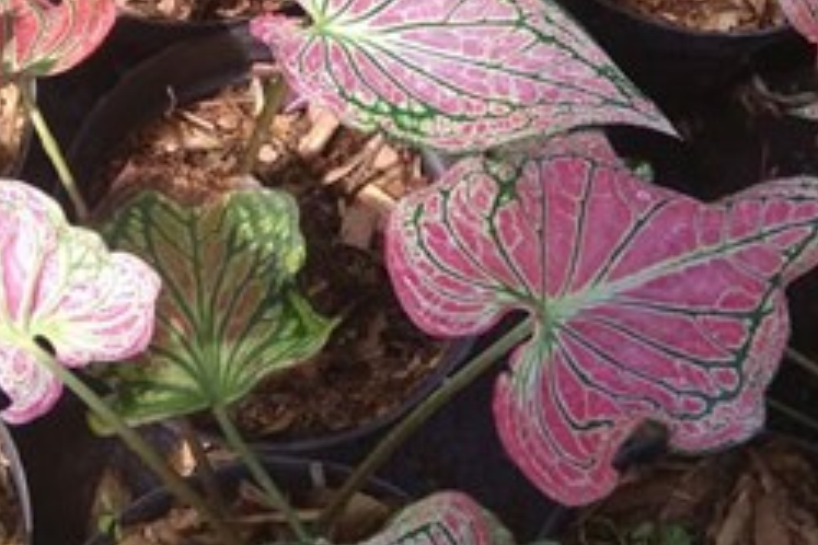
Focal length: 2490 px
the black plastic pot at (175, 93), width
Round it. Answer: Probably around 18 centimeters.
Edge to edge, how wide is the pink caladium leaf at (609, 300)? Round it. Answer: That'd be about 13 centimeters.
Work out how far the black plastic pot at (175, 93) is from the camera's viewpoint. Round it. Answer: It's roughly 104 centimeters from the lens.
Estimate the distance from the camera to the pink caladium leaf at (609, 300). Round it. Answer: It's about 81 centimeters away.
Next, the distance between the pink caladium leaf at (609, 300) and the black plastic pot at (175, 93). Round it. Answer: That's roughly 29 centimeters.
